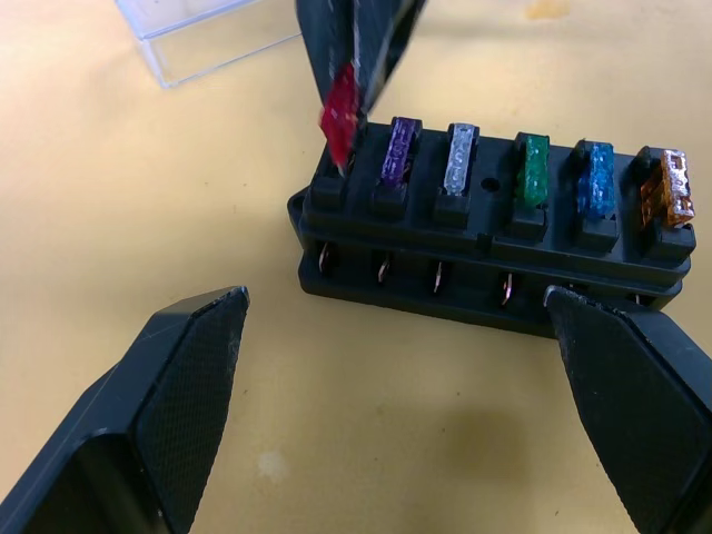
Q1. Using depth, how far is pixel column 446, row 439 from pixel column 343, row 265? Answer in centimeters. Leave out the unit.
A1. 5.2

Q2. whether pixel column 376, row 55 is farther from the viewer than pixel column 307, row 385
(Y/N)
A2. N.

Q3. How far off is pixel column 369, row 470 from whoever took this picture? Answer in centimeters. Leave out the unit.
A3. 10.5

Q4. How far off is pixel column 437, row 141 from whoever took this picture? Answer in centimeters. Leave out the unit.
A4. 11.8

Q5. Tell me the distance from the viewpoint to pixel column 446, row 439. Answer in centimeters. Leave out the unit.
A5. 10.7

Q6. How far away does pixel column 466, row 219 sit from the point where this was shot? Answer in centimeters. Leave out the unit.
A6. 10.2

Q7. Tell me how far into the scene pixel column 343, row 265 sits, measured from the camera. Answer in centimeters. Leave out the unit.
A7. 12.2

